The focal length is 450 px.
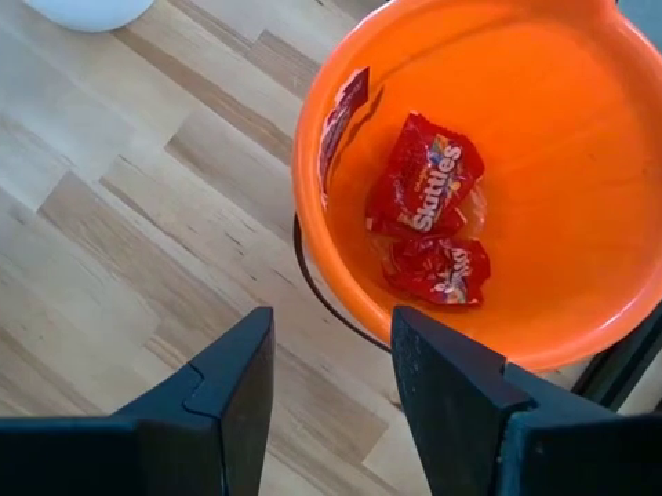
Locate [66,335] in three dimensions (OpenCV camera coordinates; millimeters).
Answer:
(-184, 61, 296)

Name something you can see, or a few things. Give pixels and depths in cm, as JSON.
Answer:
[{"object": "orange bucket", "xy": [647, 150], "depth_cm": 20.8}]

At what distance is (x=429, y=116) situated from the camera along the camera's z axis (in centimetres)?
28.8

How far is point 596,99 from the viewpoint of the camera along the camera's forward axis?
0.218m

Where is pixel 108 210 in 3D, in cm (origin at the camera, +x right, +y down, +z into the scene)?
(-15.7, -2.7, 30.4)

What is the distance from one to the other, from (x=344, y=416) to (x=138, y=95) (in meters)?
0.270

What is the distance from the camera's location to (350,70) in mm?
193

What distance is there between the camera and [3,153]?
0.299 m

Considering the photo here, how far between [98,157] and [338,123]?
189 mm

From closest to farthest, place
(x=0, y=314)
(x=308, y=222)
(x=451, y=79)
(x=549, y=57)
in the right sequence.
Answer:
(x=308, y=222), (x=549, y=57), (x=451, y=79), (x=0, y=314)

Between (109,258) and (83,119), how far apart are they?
0.102 m

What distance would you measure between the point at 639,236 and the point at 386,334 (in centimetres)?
12.5

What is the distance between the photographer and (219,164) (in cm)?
31.2

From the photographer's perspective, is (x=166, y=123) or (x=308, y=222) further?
(x=166, y=123)

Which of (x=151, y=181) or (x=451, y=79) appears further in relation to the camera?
(x=151, y=181)

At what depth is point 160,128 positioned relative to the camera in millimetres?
310

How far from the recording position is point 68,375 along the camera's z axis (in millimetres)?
295

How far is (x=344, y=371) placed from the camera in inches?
12.29
